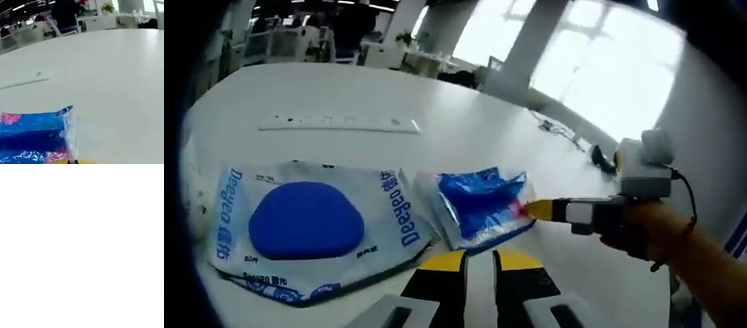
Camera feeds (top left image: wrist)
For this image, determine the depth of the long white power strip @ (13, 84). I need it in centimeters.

30.9 centimeters

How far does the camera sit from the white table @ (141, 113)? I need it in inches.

6.3 inches

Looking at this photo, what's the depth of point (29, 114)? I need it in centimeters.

16.0 centimeters

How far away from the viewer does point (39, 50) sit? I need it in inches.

23.0 inches

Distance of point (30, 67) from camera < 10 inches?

No

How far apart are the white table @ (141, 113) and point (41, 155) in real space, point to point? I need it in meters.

0.138 meters

